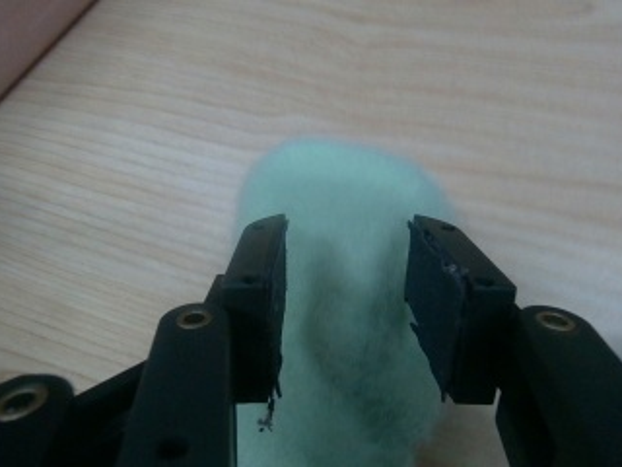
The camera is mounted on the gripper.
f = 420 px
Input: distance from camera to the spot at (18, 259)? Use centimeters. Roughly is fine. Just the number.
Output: 16
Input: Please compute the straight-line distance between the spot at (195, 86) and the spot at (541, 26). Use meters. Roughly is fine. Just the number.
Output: 0.15
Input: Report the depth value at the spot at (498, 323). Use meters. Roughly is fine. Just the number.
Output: 0.07
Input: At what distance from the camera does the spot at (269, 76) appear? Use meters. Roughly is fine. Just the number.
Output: 0.19
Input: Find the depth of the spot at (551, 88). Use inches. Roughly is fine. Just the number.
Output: 7
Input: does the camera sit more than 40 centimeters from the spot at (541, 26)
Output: No.
